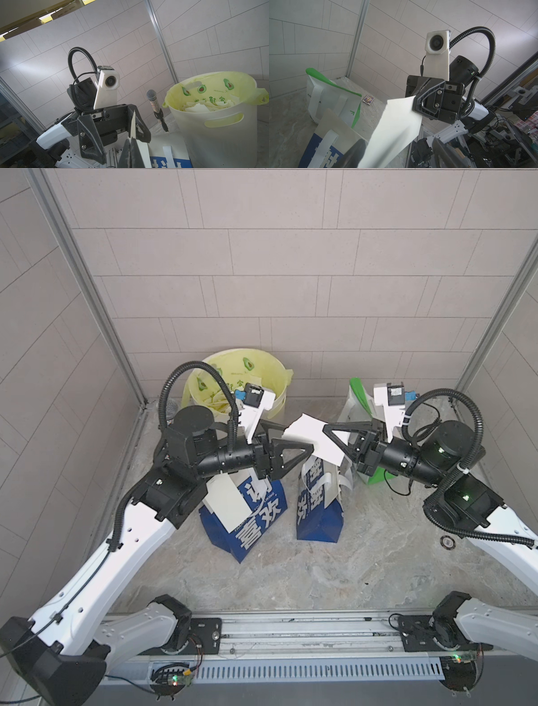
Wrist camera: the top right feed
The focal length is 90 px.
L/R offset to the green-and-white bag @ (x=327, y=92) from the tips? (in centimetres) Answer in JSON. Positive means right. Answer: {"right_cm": -26.0}
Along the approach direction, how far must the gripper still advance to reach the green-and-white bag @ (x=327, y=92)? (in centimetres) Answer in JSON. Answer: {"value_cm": 23.2}
